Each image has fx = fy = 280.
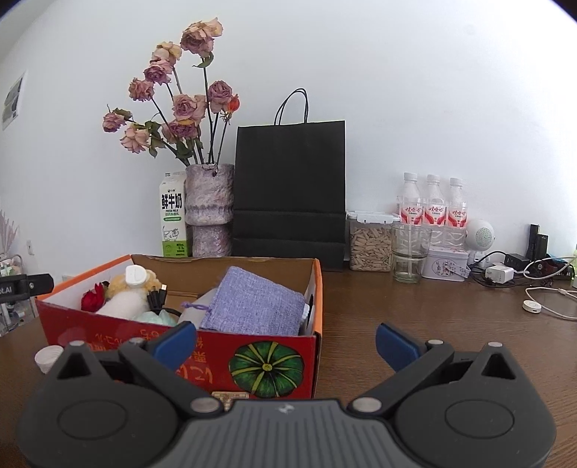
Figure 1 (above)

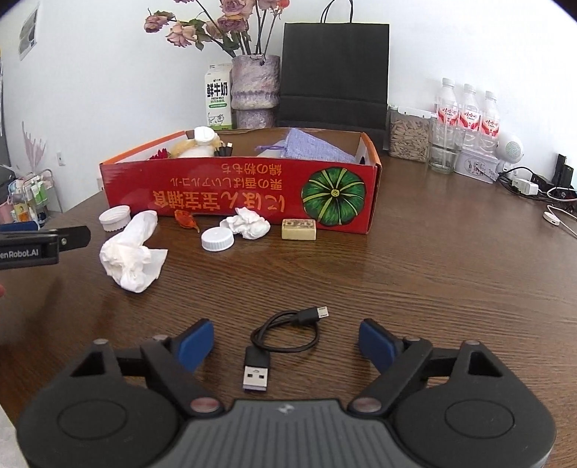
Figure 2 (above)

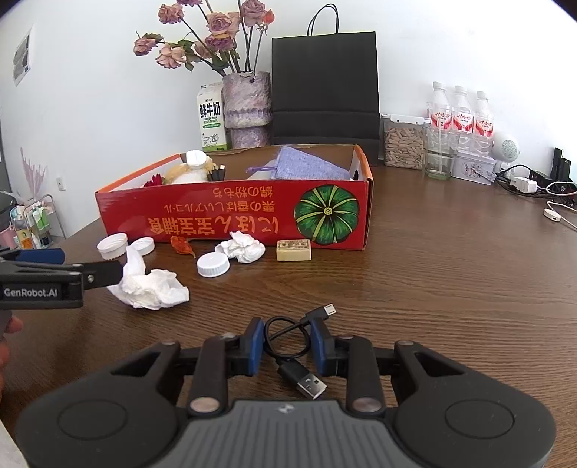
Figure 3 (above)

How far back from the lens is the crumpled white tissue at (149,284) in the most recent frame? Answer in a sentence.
The camera is 19.3 cm from the crumpled white tissue at (149,284) in the most recent frame.
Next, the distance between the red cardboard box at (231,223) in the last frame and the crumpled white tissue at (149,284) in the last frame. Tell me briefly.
Around 10.6 cm, point to point.
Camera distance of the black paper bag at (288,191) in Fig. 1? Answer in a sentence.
That's 59.7 cm.
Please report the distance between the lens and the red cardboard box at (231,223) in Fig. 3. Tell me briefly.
27.2 cm, roughly.
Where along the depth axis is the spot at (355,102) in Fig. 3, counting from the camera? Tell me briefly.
55.7 cm or so.
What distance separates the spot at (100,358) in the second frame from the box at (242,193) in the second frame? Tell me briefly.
Around 21.6 cm.
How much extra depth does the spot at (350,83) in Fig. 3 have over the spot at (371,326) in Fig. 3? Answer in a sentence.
My estimate is 36.9 cm.
